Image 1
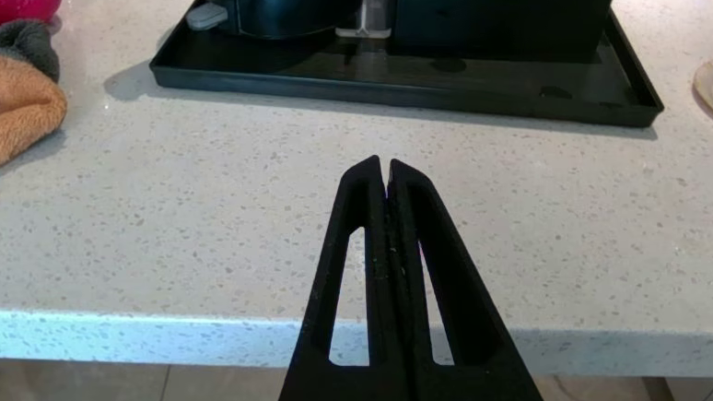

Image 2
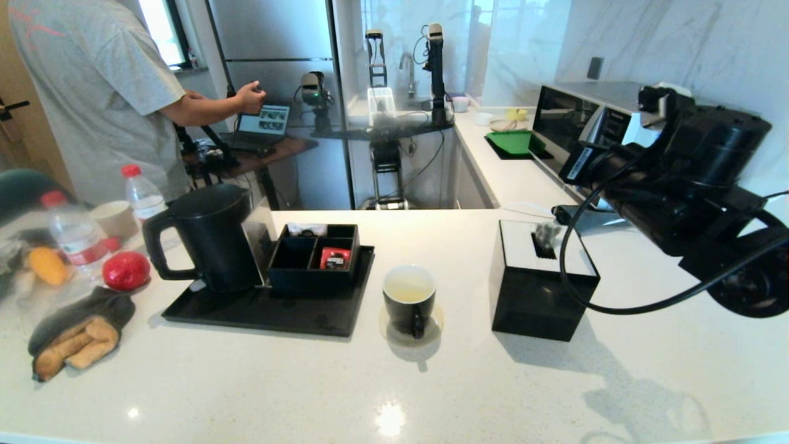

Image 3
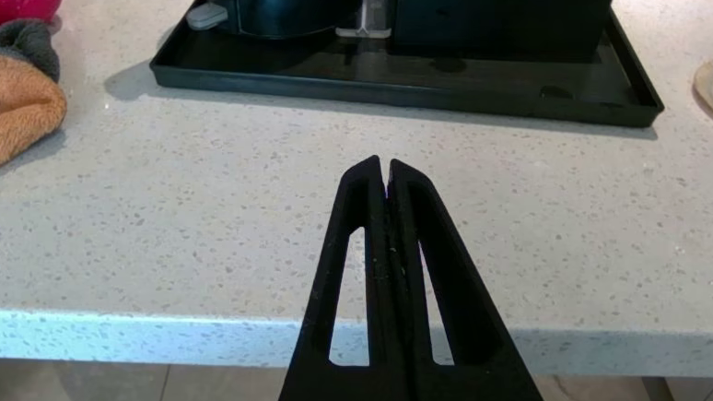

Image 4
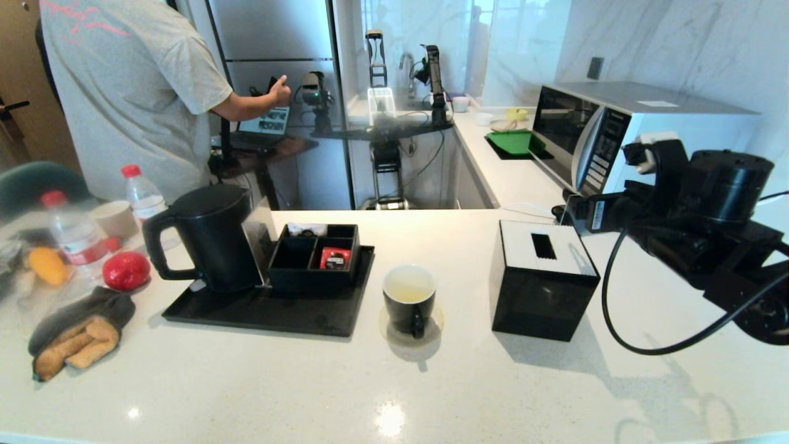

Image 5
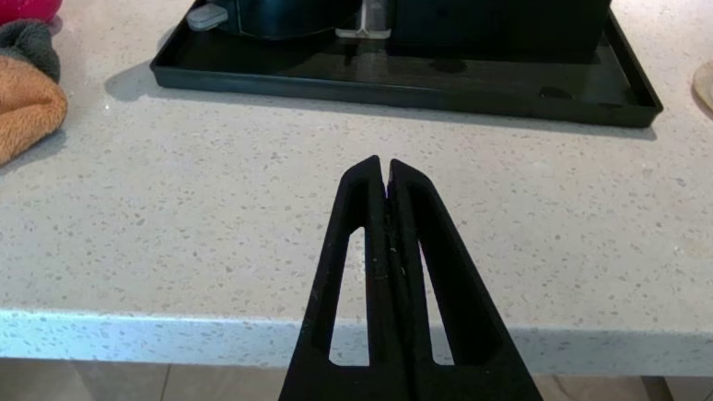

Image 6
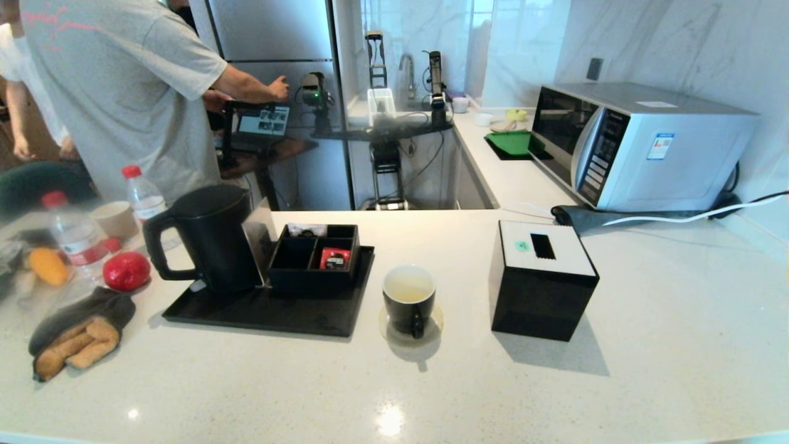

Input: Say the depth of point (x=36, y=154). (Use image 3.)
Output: 0.372 m
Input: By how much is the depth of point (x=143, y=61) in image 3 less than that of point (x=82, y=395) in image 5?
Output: 0.711 m
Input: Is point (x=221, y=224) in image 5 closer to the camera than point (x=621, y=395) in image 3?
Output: yes
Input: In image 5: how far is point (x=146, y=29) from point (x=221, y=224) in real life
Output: 0.259 m
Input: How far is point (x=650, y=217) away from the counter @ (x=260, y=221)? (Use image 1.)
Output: 0.229 m
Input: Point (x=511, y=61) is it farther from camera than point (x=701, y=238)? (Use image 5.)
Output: yes
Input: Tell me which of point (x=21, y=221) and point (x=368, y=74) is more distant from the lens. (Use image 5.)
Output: point (x=368, y=74)
